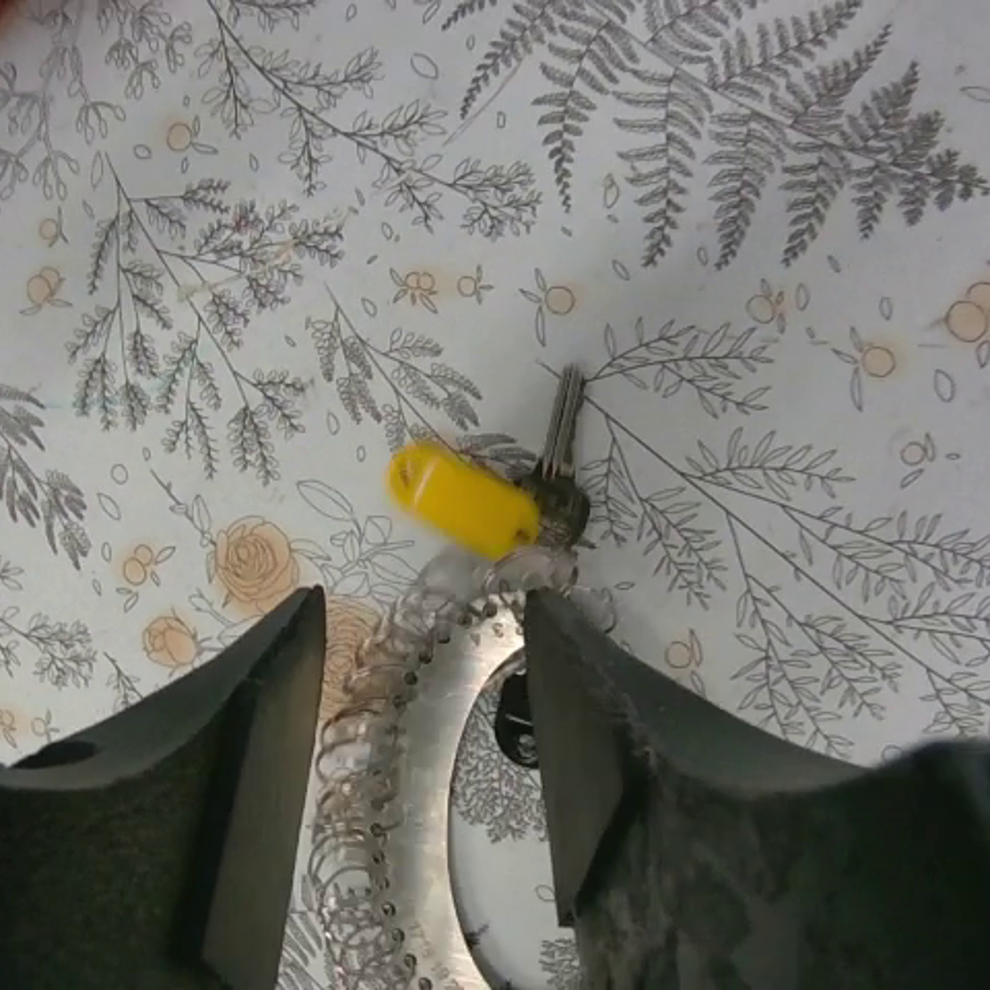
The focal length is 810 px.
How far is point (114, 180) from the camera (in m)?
0.263
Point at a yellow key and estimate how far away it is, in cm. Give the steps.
Location: (475, 506)
Opposite edges: (390, 462), (535, 541)
Size in pixels = sqrt((535 - 390)^2 + (541 - 462)^2) = 165 px
Actual size ≈ 4.9 cm
Depth = focal length * actual size / size in pixels = 810 * 4.9 / 165 = 24.1 cm
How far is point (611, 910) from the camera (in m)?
0.086
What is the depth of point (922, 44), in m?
0.214
